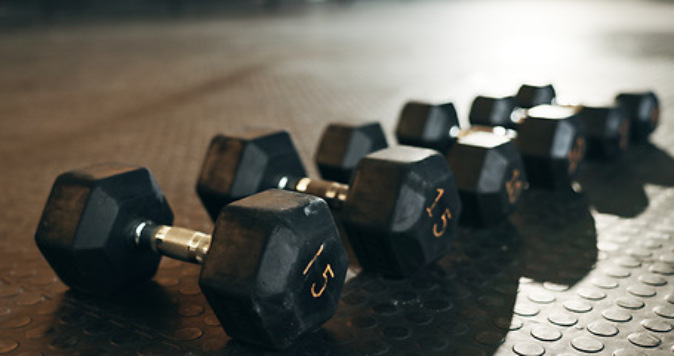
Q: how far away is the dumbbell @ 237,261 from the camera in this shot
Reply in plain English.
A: It's about 81.5cm away.
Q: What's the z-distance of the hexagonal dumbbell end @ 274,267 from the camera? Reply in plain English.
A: The depth is 80.9cm.
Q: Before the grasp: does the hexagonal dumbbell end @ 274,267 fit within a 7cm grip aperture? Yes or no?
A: No
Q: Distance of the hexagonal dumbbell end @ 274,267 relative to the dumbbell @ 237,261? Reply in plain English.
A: About 3.5cm.
